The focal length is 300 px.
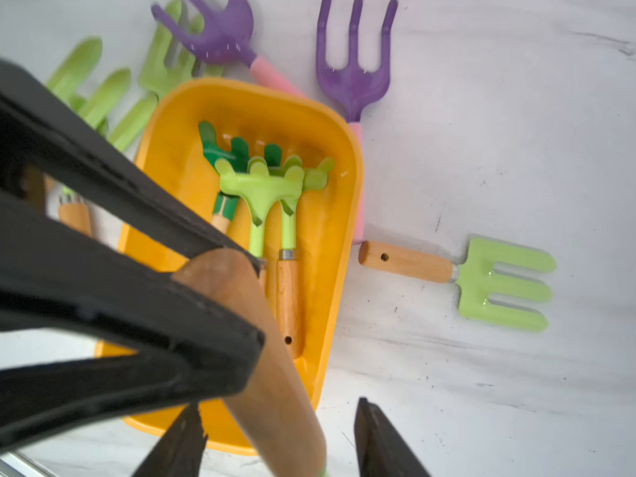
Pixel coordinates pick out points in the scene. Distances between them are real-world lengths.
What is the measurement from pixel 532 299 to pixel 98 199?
0.362 metres

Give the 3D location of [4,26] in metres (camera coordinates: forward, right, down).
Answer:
(0.259, -0.296, -0.187)

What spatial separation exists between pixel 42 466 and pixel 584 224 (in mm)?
552

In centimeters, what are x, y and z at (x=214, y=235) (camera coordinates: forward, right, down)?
(8.7, -3.1, -0.1)

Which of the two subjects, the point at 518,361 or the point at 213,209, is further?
the point at 518,361

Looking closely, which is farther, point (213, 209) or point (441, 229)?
point (441, 229)

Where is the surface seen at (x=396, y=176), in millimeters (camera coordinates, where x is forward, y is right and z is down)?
(307, 73, -55)

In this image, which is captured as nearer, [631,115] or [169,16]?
[169,16]

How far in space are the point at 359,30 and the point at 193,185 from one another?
0.217 meters

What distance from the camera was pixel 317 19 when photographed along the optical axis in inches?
12.07

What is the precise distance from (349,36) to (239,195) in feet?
0.613

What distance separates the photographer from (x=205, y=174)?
0.879 feet

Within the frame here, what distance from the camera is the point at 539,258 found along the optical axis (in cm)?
32.0

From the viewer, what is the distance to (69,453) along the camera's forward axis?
243 mm

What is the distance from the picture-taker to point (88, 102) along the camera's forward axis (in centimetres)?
25.6

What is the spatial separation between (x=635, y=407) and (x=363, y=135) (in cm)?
35.9

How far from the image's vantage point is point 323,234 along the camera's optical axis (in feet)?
0.908

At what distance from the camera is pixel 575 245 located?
329mm

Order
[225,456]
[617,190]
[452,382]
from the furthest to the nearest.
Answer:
1. [617,190]
2. [452,382]
3. [225,456]

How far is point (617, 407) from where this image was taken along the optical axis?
323 mm

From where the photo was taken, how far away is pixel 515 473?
303 mm

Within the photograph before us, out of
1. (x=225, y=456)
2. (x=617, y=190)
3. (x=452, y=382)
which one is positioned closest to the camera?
(x=225, y=456)

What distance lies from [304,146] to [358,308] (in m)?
0.147
